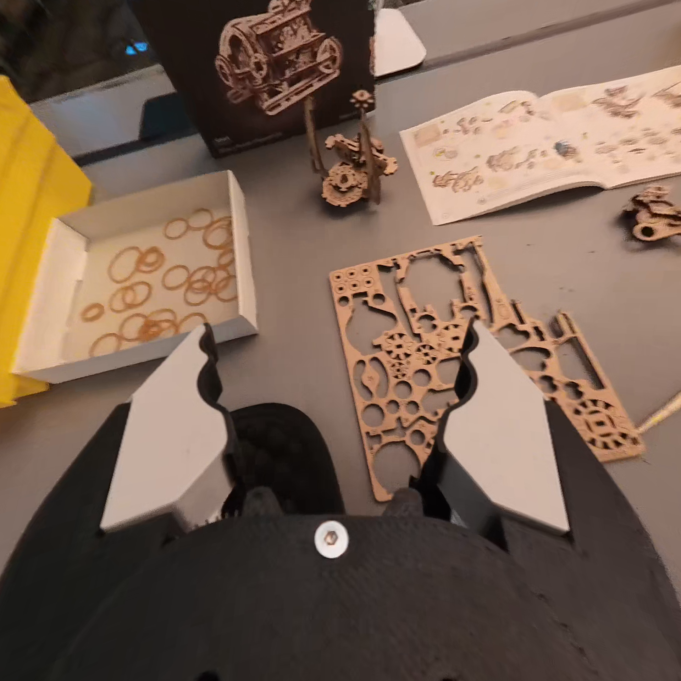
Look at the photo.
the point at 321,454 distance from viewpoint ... 0.187 m
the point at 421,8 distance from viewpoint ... 0.419 m
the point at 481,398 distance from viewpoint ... 0.084 m
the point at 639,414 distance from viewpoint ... 0.183 m
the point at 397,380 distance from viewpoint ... 0.208 m
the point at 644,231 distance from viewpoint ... 0.231 m
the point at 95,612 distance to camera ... 0.045 m
